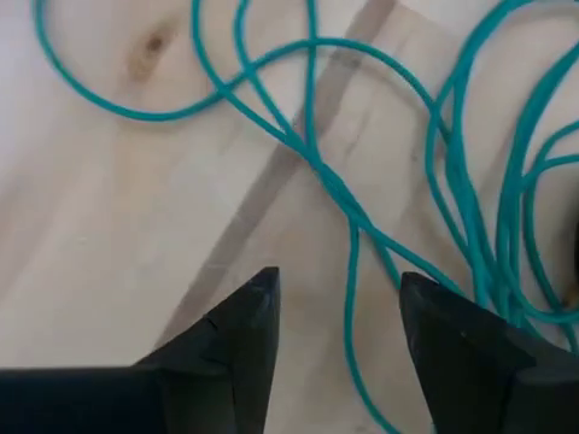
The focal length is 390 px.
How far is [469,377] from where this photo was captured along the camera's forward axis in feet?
0.223

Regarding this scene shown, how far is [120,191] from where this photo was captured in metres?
0.122

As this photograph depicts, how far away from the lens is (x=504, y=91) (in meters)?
0.126

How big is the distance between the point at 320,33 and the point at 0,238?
11.8cm

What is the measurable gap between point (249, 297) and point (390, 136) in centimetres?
7.2

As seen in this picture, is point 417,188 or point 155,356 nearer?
point 155,356

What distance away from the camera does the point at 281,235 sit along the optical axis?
0.121 m

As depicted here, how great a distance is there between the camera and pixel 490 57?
127 mm

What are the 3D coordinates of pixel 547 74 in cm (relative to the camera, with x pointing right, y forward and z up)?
(8.7, 12.7, 4.8)

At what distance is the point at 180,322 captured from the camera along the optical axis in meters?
0.118

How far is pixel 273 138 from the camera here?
0.124 m

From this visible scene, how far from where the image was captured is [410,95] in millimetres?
126

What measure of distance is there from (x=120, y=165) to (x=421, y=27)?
108 mm

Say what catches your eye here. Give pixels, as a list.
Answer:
- strand (355, 241)

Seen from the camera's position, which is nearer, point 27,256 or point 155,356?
point 155,356

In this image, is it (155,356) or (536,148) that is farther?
(536,148)

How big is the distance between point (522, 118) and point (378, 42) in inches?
2.13

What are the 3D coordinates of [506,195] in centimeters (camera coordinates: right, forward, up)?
(7.0, 12.2, 0.7)
